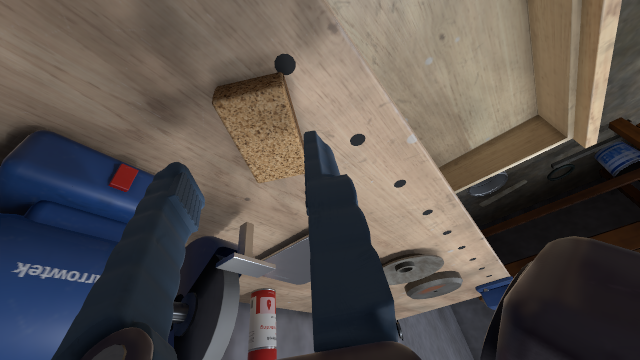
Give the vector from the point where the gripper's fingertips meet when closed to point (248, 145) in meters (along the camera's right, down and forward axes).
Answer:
(-0.060, -0.013, 0.046)

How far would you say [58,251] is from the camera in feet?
0.645

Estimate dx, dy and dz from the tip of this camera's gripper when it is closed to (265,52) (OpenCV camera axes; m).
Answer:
(-0.036, -0.086, 0.012)

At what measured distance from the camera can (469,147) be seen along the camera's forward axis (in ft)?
1.852

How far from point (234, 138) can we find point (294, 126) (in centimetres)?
5.8

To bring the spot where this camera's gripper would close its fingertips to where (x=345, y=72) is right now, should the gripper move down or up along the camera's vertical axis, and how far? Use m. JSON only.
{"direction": "up", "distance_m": 0.079}

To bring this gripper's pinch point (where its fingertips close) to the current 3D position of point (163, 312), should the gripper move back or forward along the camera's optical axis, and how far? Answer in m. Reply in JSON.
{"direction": "back", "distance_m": 0.089}

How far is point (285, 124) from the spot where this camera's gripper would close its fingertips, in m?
0.051

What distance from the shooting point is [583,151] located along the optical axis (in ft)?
5.976

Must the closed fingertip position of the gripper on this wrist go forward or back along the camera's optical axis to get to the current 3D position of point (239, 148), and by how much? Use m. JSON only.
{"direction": "forward", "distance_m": 0.048}

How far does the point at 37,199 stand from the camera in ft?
0.723

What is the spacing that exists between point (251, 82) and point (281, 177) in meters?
0.108

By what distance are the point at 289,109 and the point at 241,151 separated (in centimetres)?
6.7

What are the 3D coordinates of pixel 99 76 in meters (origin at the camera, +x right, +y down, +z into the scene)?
(-0.182, -0.085, 0.201)

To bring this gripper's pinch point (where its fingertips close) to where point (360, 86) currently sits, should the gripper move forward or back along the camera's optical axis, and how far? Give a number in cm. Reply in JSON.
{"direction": "forward", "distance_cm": 4.7}

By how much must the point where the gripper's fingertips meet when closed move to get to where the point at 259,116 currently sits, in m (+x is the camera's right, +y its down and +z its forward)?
(-0.044, -0.035, 0.024)

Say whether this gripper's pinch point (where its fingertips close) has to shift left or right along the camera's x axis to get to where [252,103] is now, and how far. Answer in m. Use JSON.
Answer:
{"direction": "left", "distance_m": 0.047}

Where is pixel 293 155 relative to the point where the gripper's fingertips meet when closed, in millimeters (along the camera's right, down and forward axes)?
(-18, -5, 64)

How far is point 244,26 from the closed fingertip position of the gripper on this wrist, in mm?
109

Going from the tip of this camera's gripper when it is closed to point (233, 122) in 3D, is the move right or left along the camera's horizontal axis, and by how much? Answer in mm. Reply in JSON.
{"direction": "left", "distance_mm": 67}
